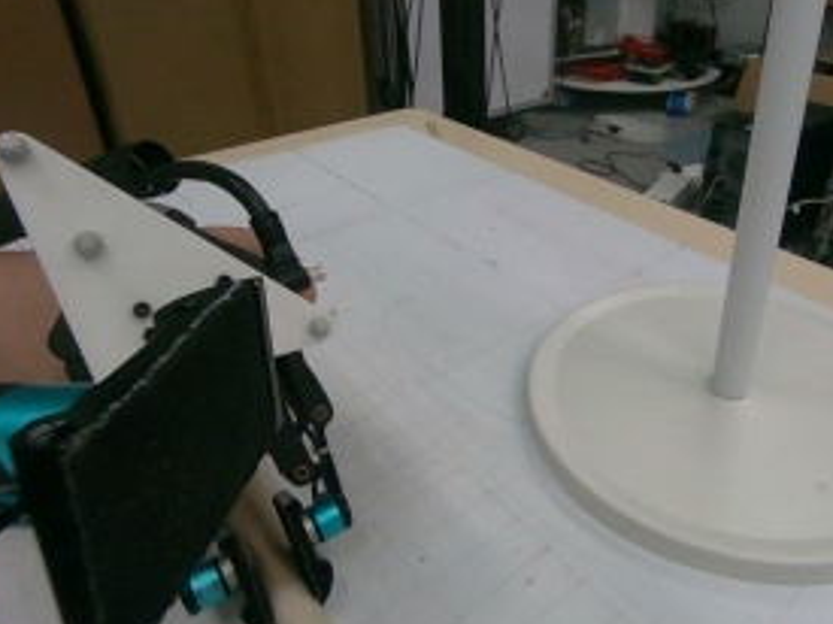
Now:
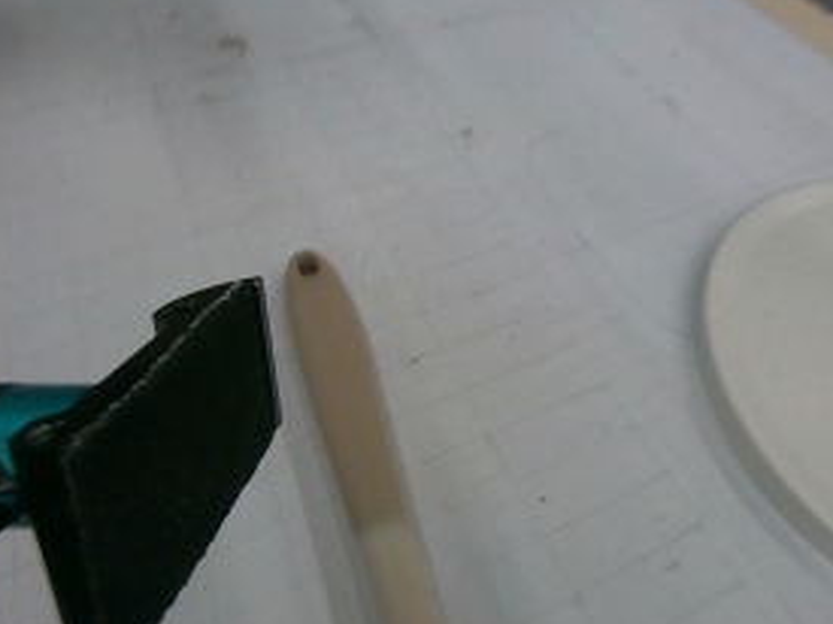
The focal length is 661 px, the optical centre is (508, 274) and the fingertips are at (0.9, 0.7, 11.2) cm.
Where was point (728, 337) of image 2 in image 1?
[550, 412]
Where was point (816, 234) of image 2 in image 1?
[609, 331]
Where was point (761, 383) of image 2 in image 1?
[579, 438]
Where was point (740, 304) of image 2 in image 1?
[556, 388]
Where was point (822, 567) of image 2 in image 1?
[643, 557]
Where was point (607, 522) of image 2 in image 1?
[475, 563]
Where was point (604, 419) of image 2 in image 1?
[464, 492]
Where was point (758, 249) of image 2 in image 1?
[566, 348]
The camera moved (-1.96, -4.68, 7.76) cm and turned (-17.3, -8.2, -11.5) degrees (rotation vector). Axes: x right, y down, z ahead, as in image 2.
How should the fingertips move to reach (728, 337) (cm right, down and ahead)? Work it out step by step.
In image 1: (550, 412)
Lens distortion: small
Corrected for the turn = (550, 412) rotated by (17.3, 8.2, 11.5) degrees = (636, 227)
Shift in y = 227 - 337 = -110 px
Pixels from centre = 227 - 274 = -47 px
Depth = (focal length * move down - pixels from centre * move ahead) / shift = (661 * (-4.68) - (-47) * 7.76) / (-110) = (-3093.48 - (-364.72)) / (-110) = -2728.76 / (-110) = 24.8 cm
Right of the camera = (x - centre x) * depth / focal length = (728 - 508) * 24.8 / 661 = 8.3 cm
Down from the camera = (y - centre y) * depth / focal length = (337 - 274) * 24.8 / 661 = 2.4 cm
From the fingertips = (right, down, depth) - fingertips = (8.3, 2.4, 24.8) - (0.9, 0.7, 11.2) = (7.4, 1.7, 13.6) cm
Would closing now pinch that exact spot? no
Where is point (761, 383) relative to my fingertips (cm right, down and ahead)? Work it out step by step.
In image 1: (579, 438)
Lens distortion: small
Corrected for the turn = (579, 438) rotated by (17.3, 8.2, 11.5) degrees = (659, 258)
Shift in y = 258 - 383 = -125 px
Pixels from centre = 258 - 274 = -16 px
Depth = (focal length * move down - pixels from centre * move ahead) / shift = (661 * (-4.68) - (-16) * 7.76) / (-125) = (-3093.48 - (-124.16)) / (-125) = -2969.32 / (-125) = 23.8 cm
Right of the camera = (x - centre x) * depth / focal length = (761 - 508) * 23.8 / 661 = 9.1 cm
Down from the camera = (y - centre y) * depth / focal length = (383 - 274) * 23.8 / 661 = 3.9 cm
From the fingertips = (right, down, depth) - fingertips = (9.1, 3.9, 23.8) - (0.9, 0.7, 11.2) = (8.2, 3.2, 12.6) cm
Would closing now pinch that exact spot? no
